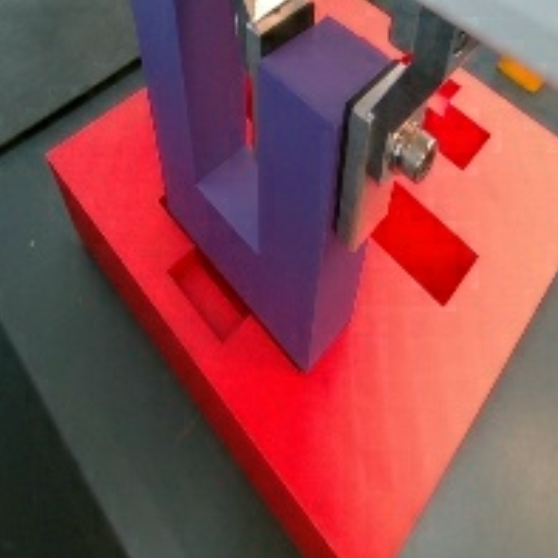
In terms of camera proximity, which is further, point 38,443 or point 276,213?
point 38,443

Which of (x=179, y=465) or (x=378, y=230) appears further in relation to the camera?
(x=378, y=230)

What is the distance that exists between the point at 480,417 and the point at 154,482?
0.574 feet

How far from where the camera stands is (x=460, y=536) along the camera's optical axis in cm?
21.5

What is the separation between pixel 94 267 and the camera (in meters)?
0.28

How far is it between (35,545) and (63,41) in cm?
27.8

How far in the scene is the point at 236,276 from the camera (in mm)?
197

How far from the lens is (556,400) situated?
9.73 inches

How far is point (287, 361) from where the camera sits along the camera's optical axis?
0.20 metres

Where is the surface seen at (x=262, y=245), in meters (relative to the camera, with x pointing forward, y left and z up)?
(0.168, 0.006, 0.010)

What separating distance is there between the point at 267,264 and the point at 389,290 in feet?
0.24

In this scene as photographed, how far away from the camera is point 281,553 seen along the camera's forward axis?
21.0 cm

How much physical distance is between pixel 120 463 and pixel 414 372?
5.86 inches

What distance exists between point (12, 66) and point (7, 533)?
0.26 meters

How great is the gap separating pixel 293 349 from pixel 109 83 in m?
0.27

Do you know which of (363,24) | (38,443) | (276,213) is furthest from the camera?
(363,24)

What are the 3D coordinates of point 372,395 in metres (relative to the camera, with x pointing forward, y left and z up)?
(0.189, -0.040, -0.037)

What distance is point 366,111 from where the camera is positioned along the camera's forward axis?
0.358 feet

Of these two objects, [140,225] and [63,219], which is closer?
[140,225]

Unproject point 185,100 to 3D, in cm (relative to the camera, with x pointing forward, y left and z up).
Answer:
(16.6, 3.5, 5.0)

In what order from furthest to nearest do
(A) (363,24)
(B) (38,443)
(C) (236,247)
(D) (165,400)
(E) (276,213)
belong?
1. (A) (363,24)
2. (D) (165,400)
3. (B) (38,443)
4. (C) (236,247)
5. (E) (276,213)

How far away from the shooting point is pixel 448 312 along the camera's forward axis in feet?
0.68

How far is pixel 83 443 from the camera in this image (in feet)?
0.76
